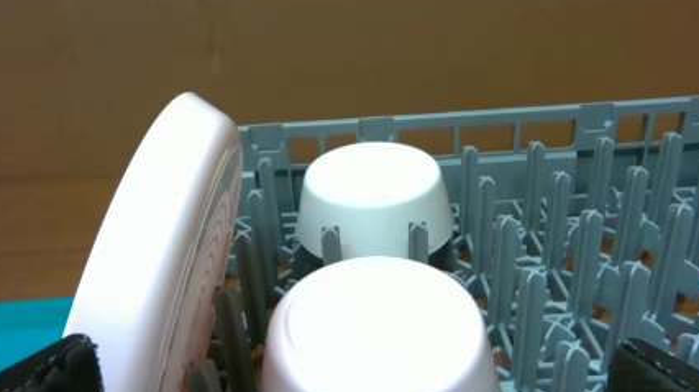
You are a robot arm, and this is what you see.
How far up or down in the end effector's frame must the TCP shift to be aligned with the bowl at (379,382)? 4 inches down.
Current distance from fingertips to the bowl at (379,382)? 5 inches.
